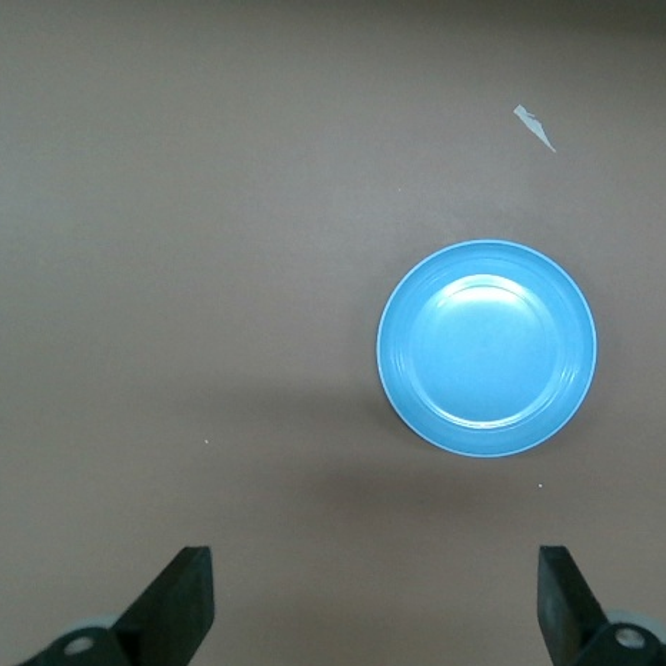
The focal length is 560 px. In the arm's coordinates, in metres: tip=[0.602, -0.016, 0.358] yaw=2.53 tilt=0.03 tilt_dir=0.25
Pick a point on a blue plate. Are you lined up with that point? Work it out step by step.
Blue plate: at (488, 342)
Spot straight below the gripper: (409, 374)
Offset right in the picture ≈ 0.075 m
Offset up in the picture ≈ 0.027 m
Picture right, in the arm's axes = (cos(yaw), sin(yaw)) = (cos(2.53), sin(2.53)) = (-0.819, 0.574)
Picture up, in the arm's axes = (-sin(yaw), cos(yaw)) = (-0.574, -0.819)
Move = offset right × picture right + offset up × picture up = 0.075 × (-0.819, 0.574) + 0.027 × (-0.574, -0.819) = (-0.077, 0.021) m
Target = tip + move = (0.602, -0.016) + (-0.077, 0.021) = (0.525, 0.005) m
Distance to move = √((-0.077)² + 0.021²) = 0.080 m
Lined up (within 0.02 m)? 0.080 ≥ 0.02, so no
